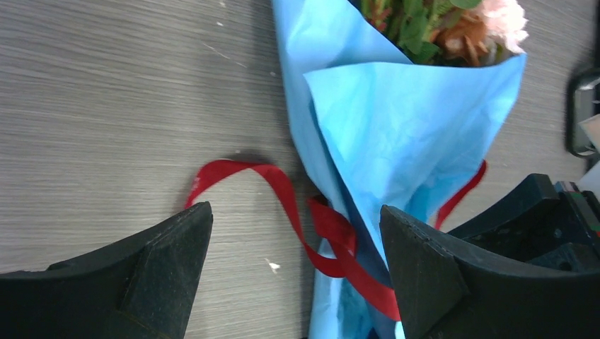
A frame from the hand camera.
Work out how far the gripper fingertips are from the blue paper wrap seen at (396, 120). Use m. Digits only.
0.124

